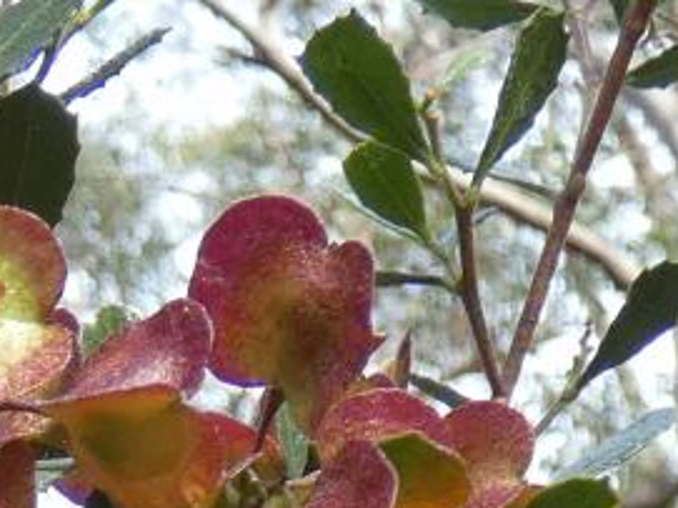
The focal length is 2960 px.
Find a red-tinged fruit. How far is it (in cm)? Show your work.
Location: (286, 304)
Endpoints: (236, 203), (333, 399)
Span in the image = sqrt((333 - 236)^2 + (399 - 203)^2) = 219 px
True span: about 1.8 cm
Depth = focal length * true span / span in the image = 2960 * 1.8 / 219 = 24.3 cm
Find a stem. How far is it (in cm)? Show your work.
Location: (466, 259)
Endpoints: (434, 113), (496, 396)
Span in the image = sqrt((496 - 434)^2 + (396 - 113)^2) = 290 px
True span: about 3.0 cm
Depth = focal length * true span / span in the image = 2960 * 3.0 / 290 = 30.6 cm
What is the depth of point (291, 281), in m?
0.245
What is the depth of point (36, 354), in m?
0.234
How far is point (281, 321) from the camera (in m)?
0.246
